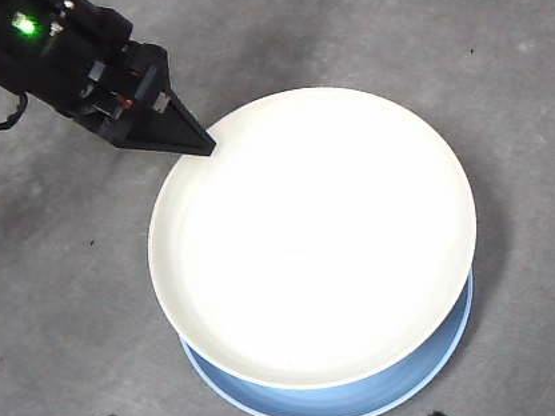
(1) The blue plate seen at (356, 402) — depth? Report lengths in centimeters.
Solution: 37.3cm
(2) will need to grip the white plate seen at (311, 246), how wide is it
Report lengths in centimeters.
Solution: 20.7cm
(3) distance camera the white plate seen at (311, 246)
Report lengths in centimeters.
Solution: 40.8cm
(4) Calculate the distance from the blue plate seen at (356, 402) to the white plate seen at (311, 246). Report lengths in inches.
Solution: 4.3in
